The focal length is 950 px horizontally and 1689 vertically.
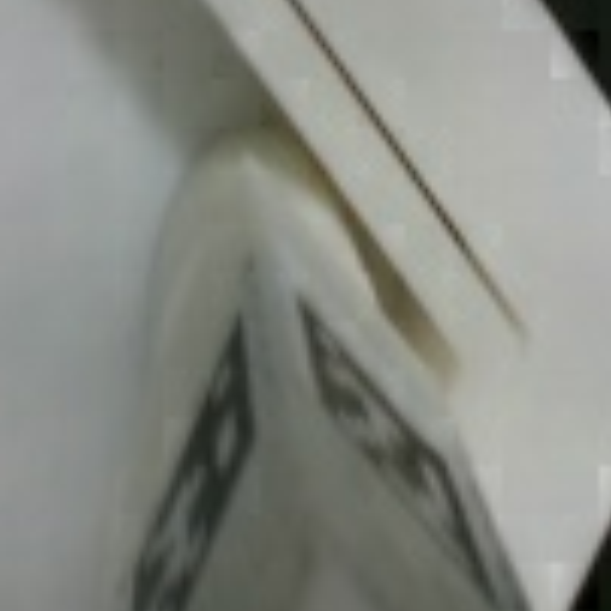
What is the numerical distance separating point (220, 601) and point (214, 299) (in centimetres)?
3.9

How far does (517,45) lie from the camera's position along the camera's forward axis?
13.0cm

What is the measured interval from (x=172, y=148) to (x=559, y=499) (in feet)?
0.216

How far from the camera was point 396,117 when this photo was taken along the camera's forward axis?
0.425ft

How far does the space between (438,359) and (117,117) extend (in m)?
0.054

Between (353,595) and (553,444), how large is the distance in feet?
0.279

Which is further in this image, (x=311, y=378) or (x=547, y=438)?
(x=547, y=438)

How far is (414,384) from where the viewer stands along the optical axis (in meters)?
0.119

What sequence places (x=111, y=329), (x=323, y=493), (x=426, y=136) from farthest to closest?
(x=111, y=329) → (x=426, y=136) → (x=323, y=493)

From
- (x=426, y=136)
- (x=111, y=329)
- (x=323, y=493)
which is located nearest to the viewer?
(x=323, y=493)

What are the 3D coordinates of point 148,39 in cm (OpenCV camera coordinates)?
(-2.5, -2.3, 14.8)

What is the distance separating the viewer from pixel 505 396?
0.454 feet

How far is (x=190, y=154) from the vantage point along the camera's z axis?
0.152 meters

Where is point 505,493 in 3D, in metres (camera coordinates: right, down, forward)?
(0.029, 0.015, 0.141)

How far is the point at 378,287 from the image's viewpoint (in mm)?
140

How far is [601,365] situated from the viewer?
0.139 meters

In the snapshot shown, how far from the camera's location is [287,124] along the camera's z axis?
0.494 feet

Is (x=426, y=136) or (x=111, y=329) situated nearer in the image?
(x=426, y=136)

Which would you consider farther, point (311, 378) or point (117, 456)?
point (117, 456)

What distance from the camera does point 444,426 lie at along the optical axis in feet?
0.383

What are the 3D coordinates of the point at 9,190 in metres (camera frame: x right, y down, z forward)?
(-0.047, -0.010, 0.148)

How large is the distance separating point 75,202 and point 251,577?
0.090 meters

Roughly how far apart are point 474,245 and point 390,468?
0.052 meters
